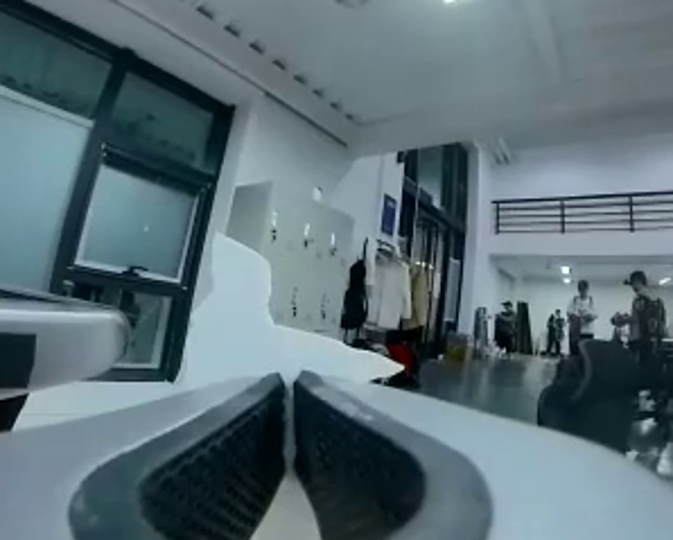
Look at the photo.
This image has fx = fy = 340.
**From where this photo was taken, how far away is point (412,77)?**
2.27 m

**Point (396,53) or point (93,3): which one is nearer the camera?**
point (93,3)

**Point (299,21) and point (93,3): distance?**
1.27 m

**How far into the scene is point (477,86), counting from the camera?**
2.26 m

